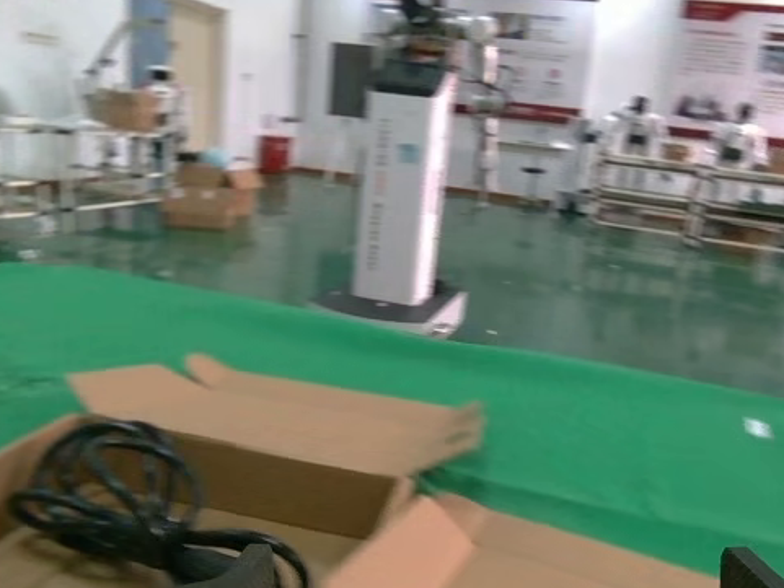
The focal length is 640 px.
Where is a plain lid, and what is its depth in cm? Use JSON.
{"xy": [349, 430], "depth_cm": 55.7}
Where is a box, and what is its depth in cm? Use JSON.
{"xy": [279, 451], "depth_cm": 43.9}
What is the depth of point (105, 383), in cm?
52.7
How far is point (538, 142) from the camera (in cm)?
646.3
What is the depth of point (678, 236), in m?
5.921
